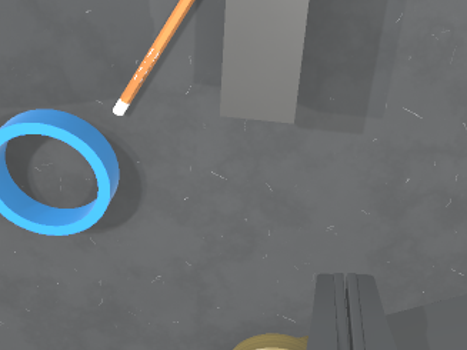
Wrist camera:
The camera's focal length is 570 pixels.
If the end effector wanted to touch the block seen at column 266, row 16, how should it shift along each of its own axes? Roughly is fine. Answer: left 33 mm, up 22 mm and forward 199 mm
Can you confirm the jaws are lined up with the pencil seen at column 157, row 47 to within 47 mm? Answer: no
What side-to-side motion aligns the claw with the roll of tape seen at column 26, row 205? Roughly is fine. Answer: left 224 mm
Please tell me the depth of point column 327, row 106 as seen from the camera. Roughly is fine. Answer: 407 mm
